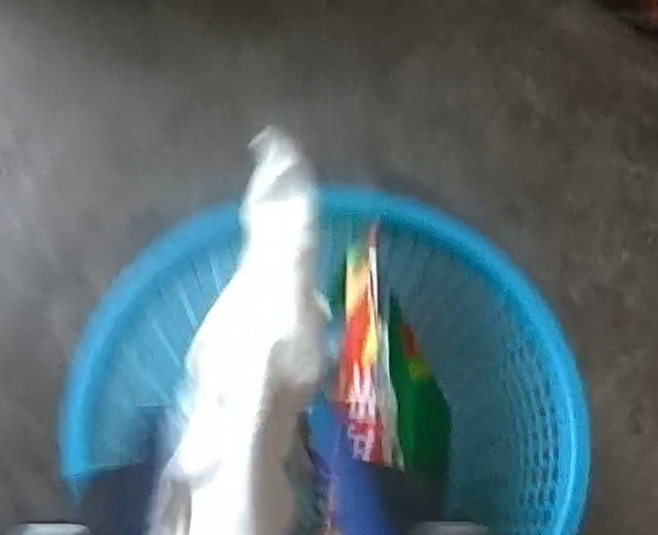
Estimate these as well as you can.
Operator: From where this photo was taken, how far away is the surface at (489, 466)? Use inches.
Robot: roughly 12.5 inches
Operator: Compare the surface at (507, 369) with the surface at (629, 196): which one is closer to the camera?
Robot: the surface at (507, 369)
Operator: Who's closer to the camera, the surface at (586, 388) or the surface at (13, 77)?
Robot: the surface at (586, 388)
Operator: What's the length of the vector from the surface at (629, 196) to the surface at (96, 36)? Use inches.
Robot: roughly 24.6 inches
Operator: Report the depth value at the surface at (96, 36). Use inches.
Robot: roughly 24.6 inches
